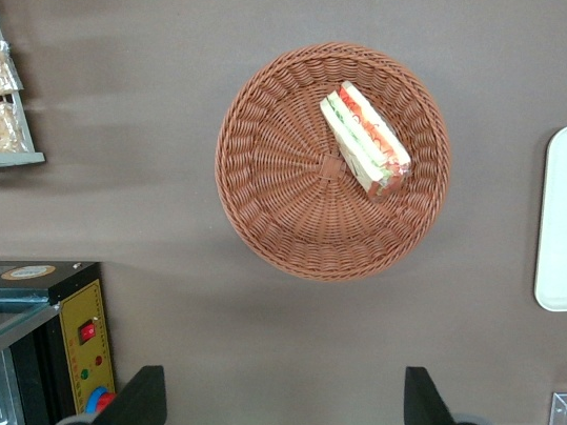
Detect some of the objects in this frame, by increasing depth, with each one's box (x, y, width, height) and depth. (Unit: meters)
- wrapped sandwich: [320, 81, 90, 120]; 0.446 m
- brown wicker basket: [216, 43, 234, 238]; 0.558 m

